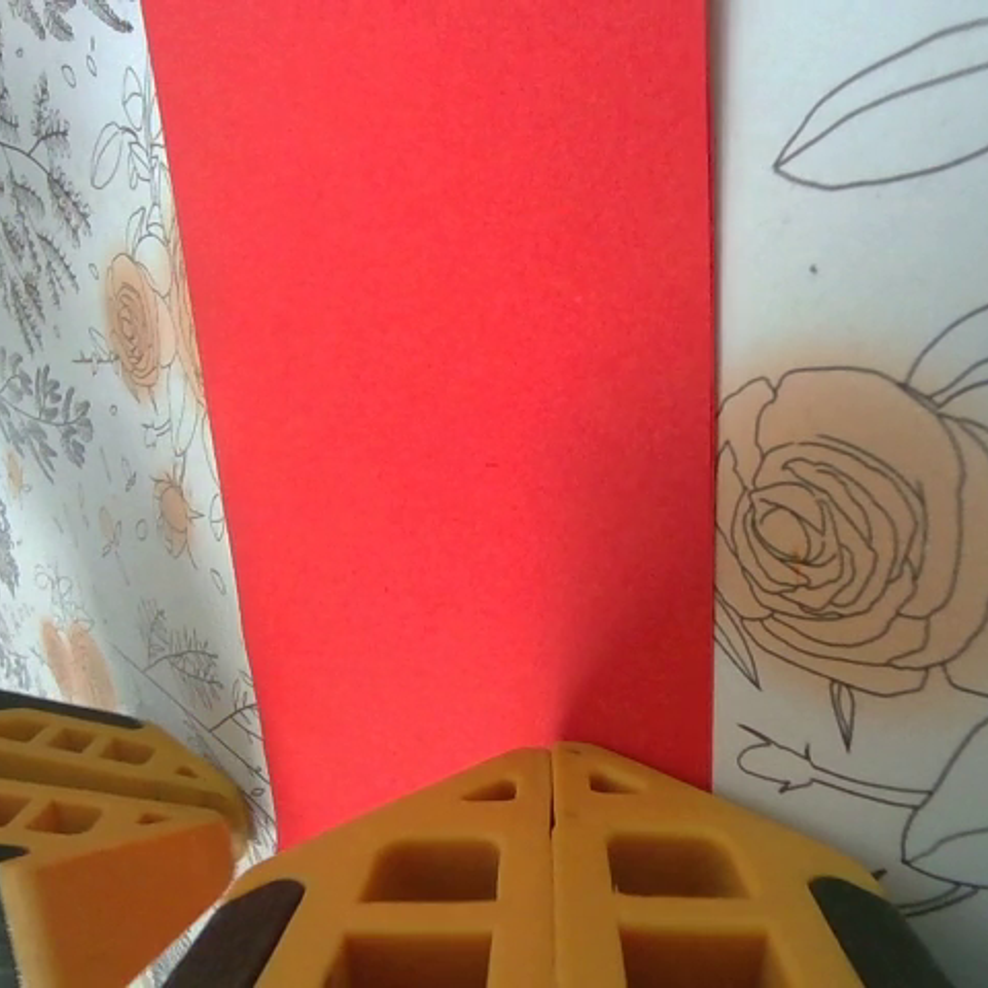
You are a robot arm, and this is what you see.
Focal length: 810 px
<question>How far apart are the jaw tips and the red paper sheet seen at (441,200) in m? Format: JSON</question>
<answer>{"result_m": 0.067}</answer>
